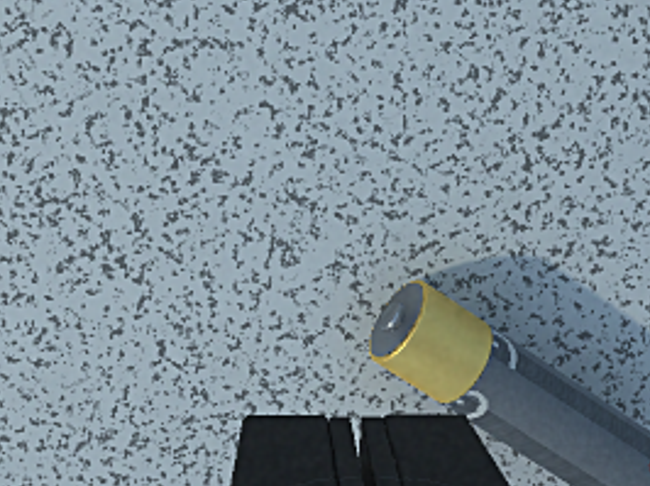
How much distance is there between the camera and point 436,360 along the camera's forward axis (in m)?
0.127

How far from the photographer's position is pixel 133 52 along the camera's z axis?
0.121 metres

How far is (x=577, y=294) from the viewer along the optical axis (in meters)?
0.143

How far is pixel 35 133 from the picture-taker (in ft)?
0.404

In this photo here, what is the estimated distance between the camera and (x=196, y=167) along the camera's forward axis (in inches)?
5.04

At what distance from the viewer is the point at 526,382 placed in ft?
0.432

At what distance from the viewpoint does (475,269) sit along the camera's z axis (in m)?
0.139

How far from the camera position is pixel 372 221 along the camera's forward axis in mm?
134
